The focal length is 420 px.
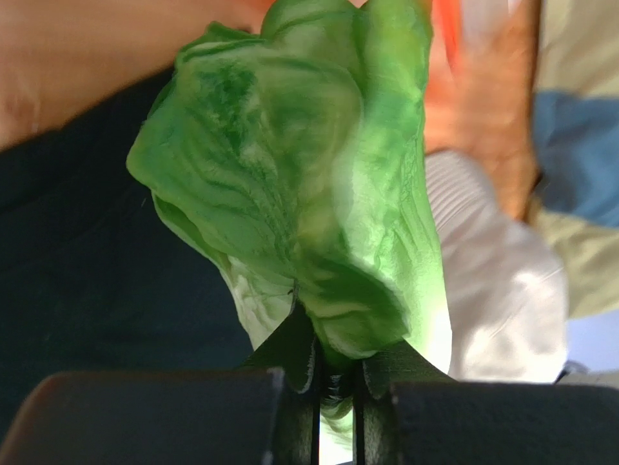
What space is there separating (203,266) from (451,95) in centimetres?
26.2

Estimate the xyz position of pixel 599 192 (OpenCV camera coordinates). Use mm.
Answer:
(317, -43, 429)

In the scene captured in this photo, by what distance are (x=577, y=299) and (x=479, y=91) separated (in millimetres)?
336

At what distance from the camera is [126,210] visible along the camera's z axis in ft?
0.780

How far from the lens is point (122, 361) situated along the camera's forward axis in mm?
270

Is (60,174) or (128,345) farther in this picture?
(128,345)

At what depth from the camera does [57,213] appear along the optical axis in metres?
0.222

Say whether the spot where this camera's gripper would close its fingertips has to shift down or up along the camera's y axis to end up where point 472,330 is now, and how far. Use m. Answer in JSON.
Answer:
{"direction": "down", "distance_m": 0.055}

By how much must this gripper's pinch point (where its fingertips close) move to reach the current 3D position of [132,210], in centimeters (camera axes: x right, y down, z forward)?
(-10.9, -3.3, 9.1)

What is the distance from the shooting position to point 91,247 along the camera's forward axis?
235 mm

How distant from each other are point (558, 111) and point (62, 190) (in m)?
0.449

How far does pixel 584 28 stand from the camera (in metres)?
0.357

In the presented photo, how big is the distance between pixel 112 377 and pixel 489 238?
338mm

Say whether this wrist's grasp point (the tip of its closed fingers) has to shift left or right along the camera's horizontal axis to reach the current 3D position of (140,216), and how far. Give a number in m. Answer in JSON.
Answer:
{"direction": "left", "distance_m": 0.106}

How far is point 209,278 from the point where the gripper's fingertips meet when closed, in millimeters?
151

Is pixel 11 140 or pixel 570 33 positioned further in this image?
pixel 570 33

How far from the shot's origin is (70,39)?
205 mm

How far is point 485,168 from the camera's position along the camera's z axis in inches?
17.51

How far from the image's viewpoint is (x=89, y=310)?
246 mm

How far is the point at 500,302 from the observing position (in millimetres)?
302

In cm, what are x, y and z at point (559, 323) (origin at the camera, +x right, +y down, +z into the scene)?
(19.6, 7.1, 31.0)

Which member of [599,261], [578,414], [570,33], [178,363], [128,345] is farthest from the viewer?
[599,261]

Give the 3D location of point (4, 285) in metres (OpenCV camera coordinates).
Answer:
(-0.151, 0.027, 0.219)

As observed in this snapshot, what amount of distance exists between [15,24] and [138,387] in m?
0.222

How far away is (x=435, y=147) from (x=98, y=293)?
0.971ft

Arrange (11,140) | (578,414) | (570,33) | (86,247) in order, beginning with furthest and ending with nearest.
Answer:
(570,33) → (86,247) → (11,140) → (578,414)

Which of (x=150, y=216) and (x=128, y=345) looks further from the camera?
(x=128, y=345)
